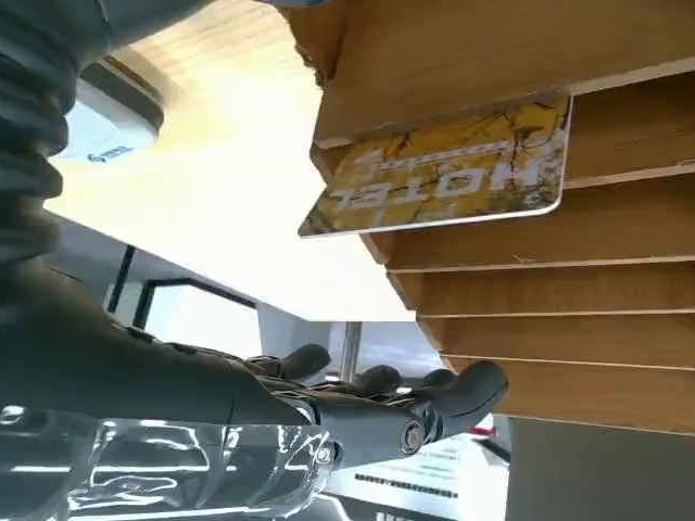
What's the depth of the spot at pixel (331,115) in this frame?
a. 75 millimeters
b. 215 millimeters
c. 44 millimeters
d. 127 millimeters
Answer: d
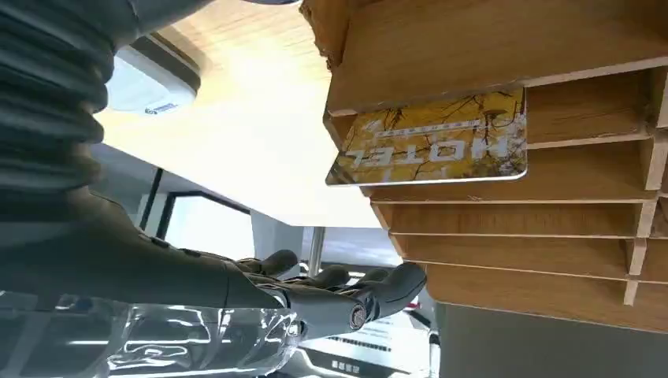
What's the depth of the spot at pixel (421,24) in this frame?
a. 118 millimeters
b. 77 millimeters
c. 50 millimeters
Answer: a
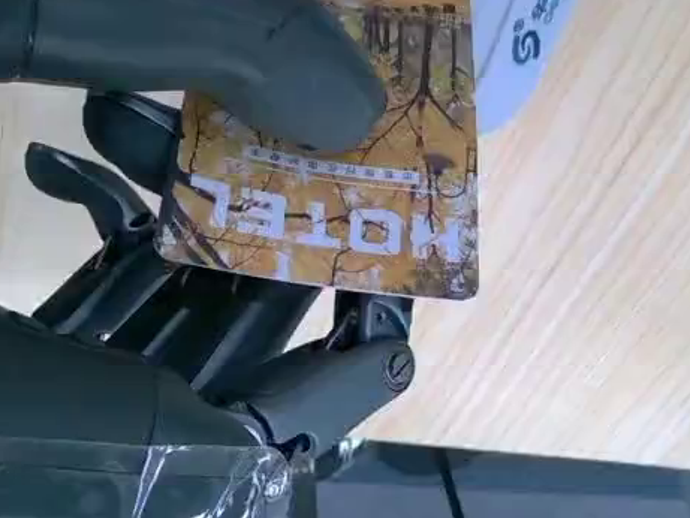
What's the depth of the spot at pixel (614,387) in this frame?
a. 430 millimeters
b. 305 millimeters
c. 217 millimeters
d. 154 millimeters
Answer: b
